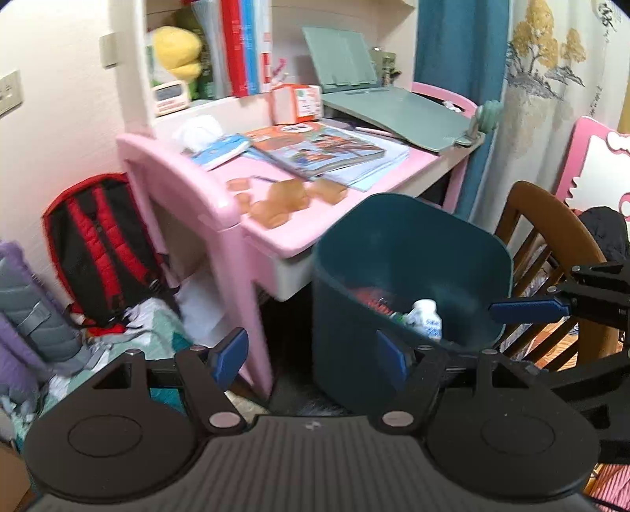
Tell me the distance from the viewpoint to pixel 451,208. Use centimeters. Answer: 130.3 cm
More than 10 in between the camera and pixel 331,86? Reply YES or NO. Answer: YES
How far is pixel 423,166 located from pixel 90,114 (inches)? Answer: 29.8 in
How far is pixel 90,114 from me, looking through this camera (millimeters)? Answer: 480 mm
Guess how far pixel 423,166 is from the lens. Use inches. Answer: 20.7 in
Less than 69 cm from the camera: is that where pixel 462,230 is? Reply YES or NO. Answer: YES
